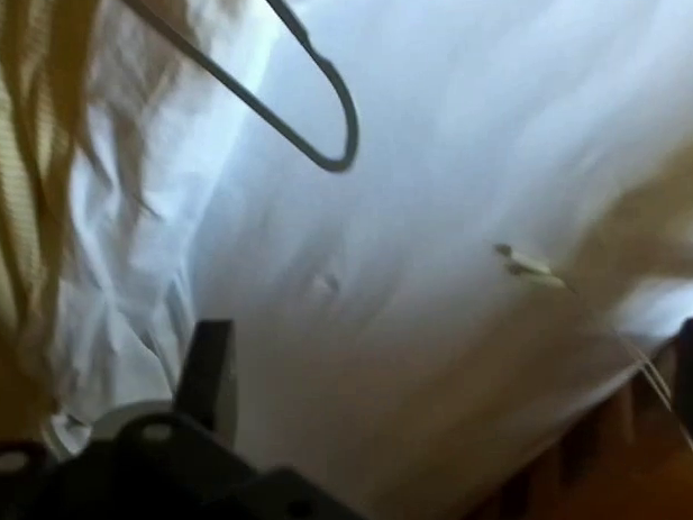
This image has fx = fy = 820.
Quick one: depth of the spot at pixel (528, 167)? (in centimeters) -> approx. 60.6cm
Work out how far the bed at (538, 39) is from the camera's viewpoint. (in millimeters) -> approx. 541mm
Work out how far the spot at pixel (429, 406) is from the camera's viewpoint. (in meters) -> approx. 0.819m
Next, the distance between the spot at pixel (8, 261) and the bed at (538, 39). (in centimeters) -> approx. 50.3cm
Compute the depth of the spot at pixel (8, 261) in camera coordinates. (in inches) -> approx. 29.3in
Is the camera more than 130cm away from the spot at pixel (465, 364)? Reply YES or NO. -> NO
